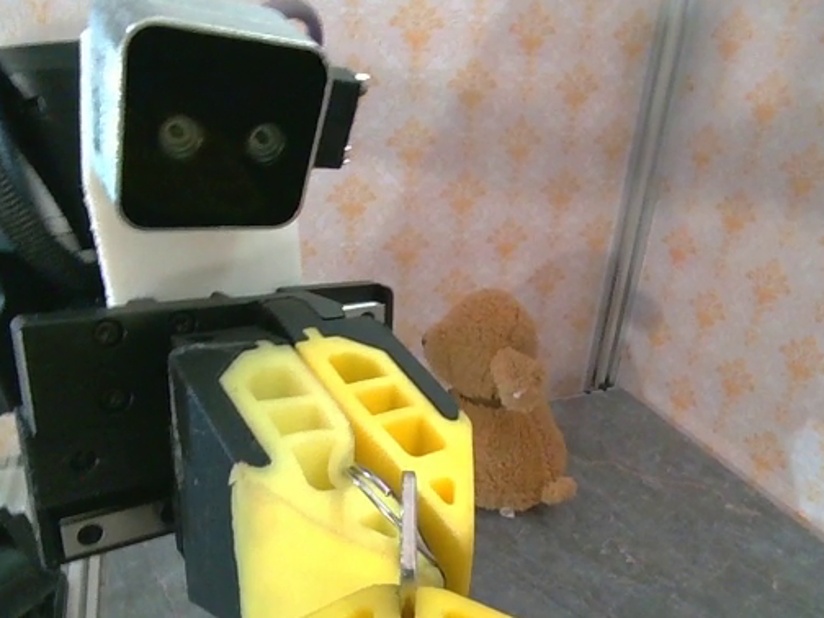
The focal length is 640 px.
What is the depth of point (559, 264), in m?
0.894
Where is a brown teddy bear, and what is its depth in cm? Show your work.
Location: (481, 349)
Endpoints: (468, 297), (528, 508)
Span in pixels = sqrt((528 - 468)^2 + (508 - 297)^2) = 219 px
Actual span: about 23.0 cm
Distance from the camera = focal length * actual span / span in pixels = 640 * 23.0 / 219 = 67.2 cm
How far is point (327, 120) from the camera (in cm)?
14.8
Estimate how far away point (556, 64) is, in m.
0.756
